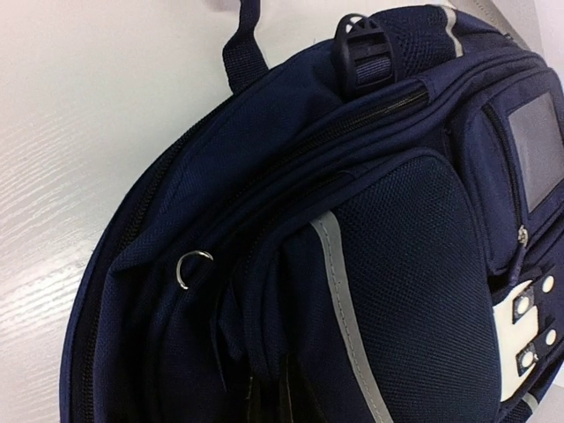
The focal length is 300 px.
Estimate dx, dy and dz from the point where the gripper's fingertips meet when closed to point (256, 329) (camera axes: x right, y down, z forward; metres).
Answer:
(-0.009, -0.011, 0.005)

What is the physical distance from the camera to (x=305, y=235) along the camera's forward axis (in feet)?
0.369

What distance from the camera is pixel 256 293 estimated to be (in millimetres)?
103

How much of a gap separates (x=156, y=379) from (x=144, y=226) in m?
0.058

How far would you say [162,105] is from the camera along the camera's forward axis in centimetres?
13.2

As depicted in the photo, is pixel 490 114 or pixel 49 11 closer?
pixel 49 11

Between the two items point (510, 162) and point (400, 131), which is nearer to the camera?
point (400, 131)

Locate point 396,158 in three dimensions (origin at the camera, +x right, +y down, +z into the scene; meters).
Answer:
(0.054, -0.024, 0.127)

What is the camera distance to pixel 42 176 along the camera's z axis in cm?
11.1

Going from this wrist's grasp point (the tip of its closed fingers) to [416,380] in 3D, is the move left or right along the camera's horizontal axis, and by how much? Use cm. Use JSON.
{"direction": "right", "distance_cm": 6.1}

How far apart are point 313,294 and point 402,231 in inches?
1.83

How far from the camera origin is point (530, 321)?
177mm

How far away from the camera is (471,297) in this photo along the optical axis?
0.412ft

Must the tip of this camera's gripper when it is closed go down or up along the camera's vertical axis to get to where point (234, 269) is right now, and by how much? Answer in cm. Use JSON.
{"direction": "up", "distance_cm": 3.0}

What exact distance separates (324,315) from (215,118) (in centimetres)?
8.5

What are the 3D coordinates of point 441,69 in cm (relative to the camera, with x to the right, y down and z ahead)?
(9.3, -8.1, 14.1)

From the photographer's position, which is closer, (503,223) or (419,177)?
(419,177)

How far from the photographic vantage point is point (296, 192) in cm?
11.7

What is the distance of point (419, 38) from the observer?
0.141 meters

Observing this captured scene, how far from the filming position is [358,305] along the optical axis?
0.111m

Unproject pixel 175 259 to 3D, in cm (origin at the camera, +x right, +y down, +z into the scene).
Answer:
(-3.5, 1.6, 10.1)

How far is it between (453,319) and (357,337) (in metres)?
0.053

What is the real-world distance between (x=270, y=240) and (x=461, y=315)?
3.94 inches

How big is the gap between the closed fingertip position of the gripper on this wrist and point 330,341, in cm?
2.3
